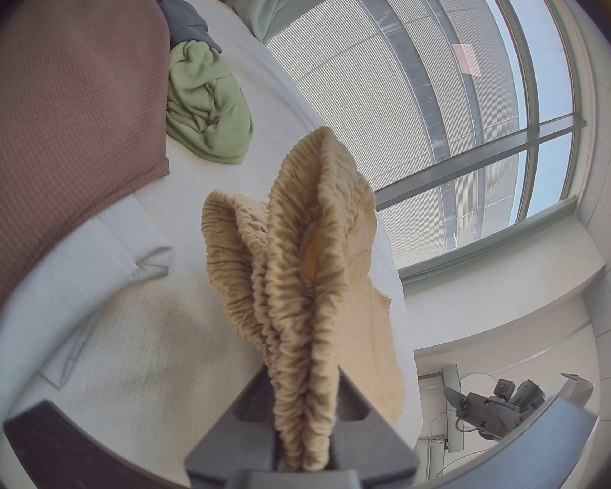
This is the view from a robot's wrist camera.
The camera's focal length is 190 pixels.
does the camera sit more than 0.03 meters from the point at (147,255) yes
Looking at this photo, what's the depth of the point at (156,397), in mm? 53 millimeters
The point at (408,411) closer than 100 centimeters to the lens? yes
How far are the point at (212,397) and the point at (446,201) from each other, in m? 1.927 meters
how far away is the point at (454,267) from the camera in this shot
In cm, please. 167.0 centimeters
